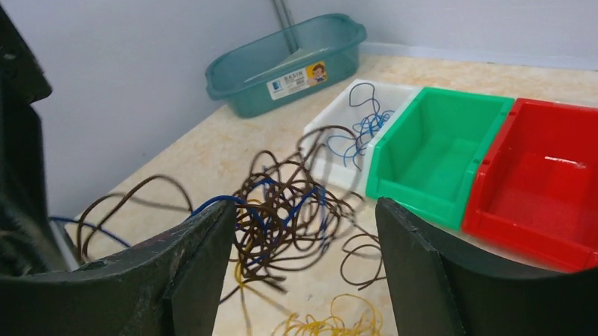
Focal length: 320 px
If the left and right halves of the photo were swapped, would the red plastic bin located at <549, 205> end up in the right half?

no

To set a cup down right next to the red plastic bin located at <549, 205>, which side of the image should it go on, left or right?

right

